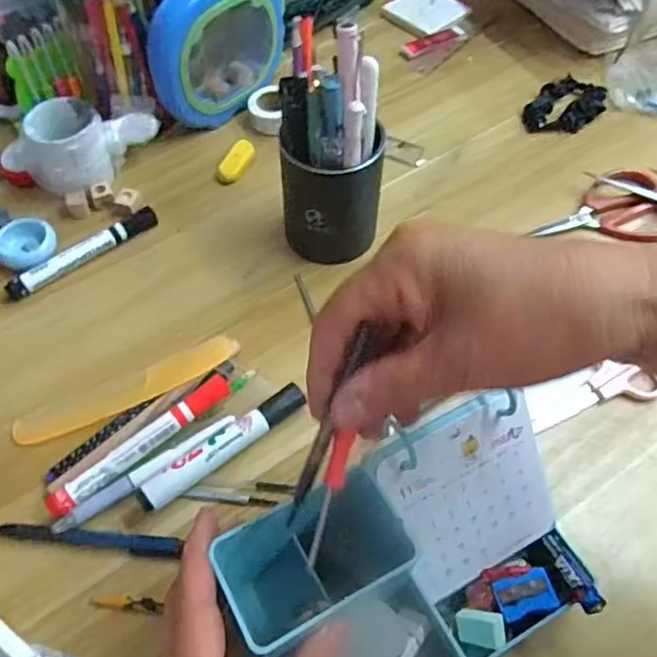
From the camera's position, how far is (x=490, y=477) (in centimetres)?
33.4

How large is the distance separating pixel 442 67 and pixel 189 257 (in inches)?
14.13

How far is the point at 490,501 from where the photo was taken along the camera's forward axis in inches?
13.25

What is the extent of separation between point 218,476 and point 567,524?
0.24m

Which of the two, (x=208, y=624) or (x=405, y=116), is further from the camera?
(x=405, y=116)

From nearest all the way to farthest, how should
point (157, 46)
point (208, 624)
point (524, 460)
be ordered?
point (208, 624) → point (524, 460) → point (157, 46)

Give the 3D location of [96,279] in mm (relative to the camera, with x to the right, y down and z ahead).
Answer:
(-195, -41, 501)

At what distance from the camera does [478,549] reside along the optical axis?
33.8 centimetres

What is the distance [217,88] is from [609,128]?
1.286 ft

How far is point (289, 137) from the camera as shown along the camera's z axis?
43.7 cm

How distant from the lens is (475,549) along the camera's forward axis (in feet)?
1.10

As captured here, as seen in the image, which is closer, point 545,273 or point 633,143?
point 545,273

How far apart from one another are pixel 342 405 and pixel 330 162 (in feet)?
0.81

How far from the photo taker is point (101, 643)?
347 mm

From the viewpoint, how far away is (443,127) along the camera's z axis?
0.61 m

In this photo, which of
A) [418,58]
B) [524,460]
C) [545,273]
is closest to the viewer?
[545,273]

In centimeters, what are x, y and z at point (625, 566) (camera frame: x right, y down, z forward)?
(19.0, 15.3, 38.1)

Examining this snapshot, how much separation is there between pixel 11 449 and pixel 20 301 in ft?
0.44

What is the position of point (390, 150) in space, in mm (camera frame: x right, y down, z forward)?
(59, -172, 590)

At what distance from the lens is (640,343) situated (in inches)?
7.90

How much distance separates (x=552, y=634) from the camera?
0.35 m

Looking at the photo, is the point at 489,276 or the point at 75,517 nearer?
the point at 489,276

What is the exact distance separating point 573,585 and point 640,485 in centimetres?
11.1
